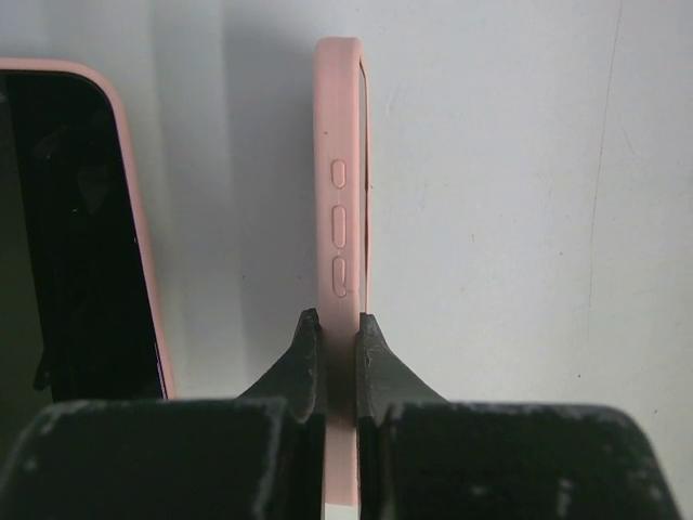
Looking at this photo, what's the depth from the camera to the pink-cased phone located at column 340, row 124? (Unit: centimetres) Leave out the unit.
10

